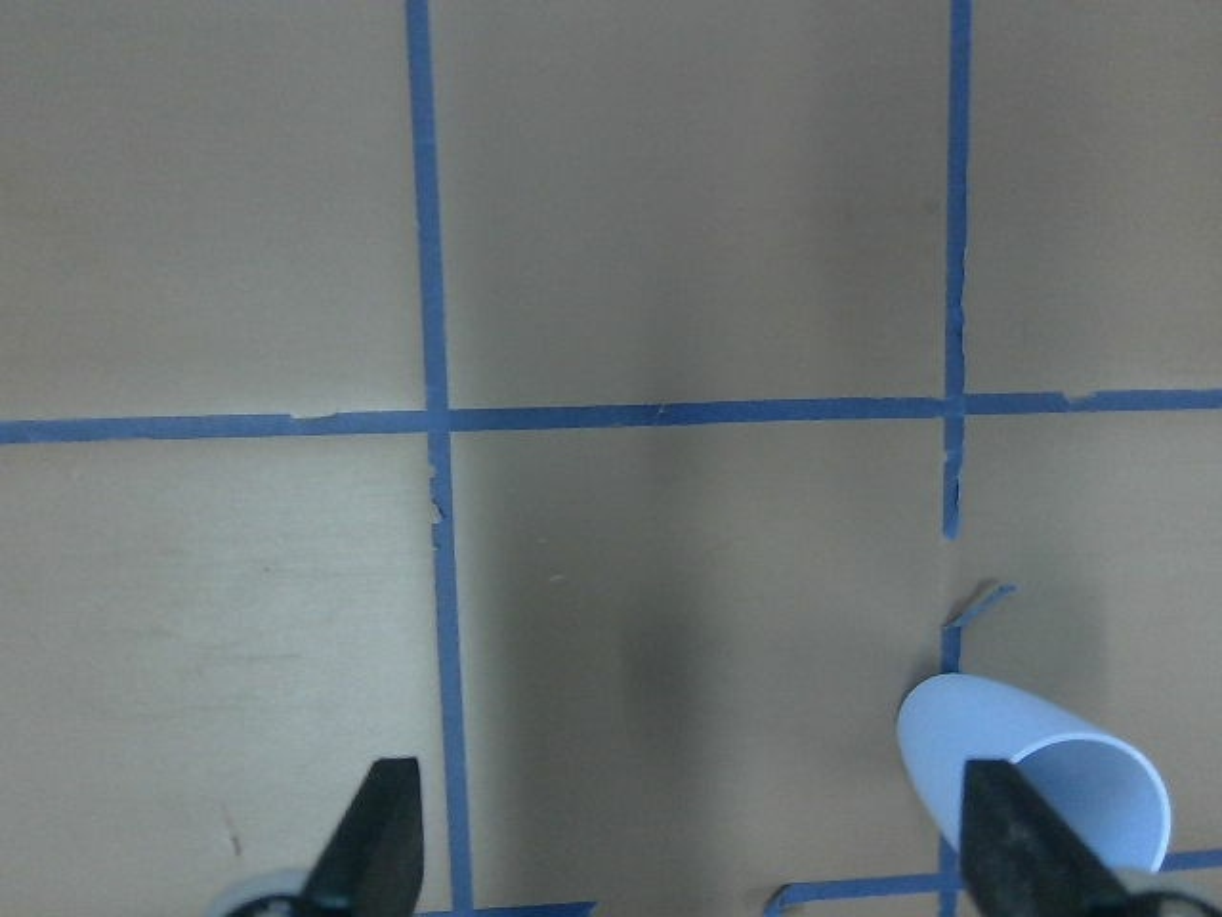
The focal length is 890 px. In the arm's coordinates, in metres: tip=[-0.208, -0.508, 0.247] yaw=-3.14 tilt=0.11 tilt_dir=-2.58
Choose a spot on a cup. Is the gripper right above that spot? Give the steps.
Cup: at (1100, 784)
Where the gripper would land: (597, 557)
Error right in the image ≈ 0.202 m
Error up in the image ≈ -0.089 m
Image right, in the arm's axes = (cos(yaw), sin(yaw)) = (cos(-3.14), sin(-3.14)) = (-1.000, -0.002)
Image up, in the arm's axes = (-sin(yaw), cos(yaw)) = (0.002, -1.000)
Move = error right × image right + error up × image up = 0.202 × (-1.000, -0.002) + (-0.089) × (0.002, -1.000) = (-0.202, 0.089) m
New position = tip + move = (-0.208, -0.508) + (-0.202, 0.089) = (-0.410, -0.419) m
Length of the move = √((-0.202)² + 0.089²) = 0.221 m
Lined up (within 0.02 m)? 0.221 ≥ 0.02, so no
